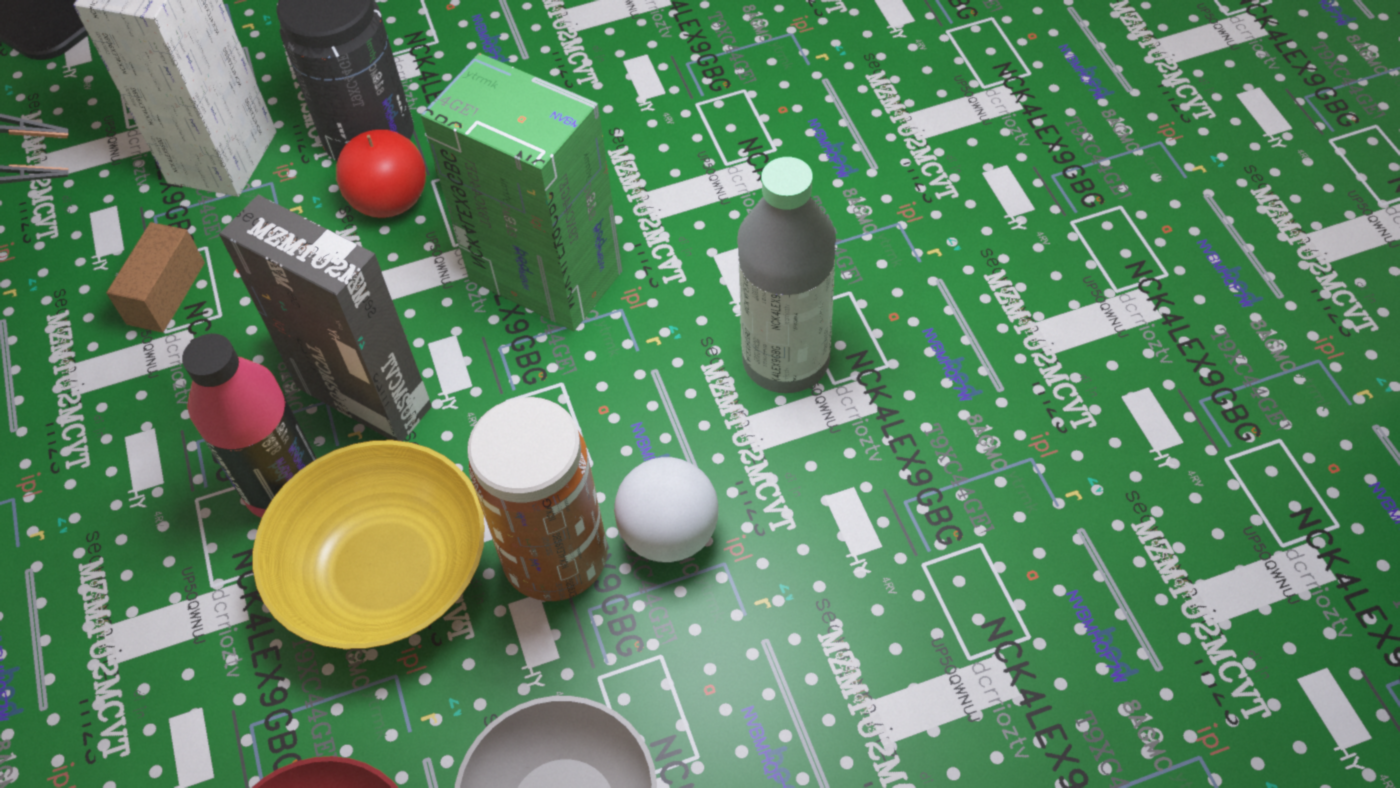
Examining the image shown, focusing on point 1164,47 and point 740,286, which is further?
point 1164,47

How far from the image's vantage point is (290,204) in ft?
3.706

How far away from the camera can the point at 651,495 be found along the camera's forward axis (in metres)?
0.899

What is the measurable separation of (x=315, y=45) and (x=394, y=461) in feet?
1.021

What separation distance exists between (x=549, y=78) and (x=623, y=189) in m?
0.138

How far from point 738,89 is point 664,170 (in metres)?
0.103

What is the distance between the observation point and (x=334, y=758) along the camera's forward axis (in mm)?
856

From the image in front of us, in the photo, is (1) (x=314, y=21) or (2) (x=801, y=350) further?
(1) (x=314, y=21)

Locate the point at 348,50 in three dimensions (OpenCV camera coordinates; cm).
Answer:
(-25.3, -24.7, 104.5)

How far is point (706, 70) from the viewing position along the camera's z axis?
1.188 m

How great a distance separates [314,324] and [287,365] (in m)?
0.103

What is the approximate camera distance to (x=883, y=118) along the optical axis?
1.150 m

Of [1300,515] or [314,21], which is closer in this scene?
[1300,515]

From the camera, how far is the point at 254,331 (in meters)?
1.064

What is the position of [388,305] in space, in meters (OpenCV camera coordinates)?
(-0.196, -0.056, 0.914)

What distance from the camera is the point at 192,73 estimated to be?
3.411 feet

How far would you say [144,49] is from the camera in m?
1.013

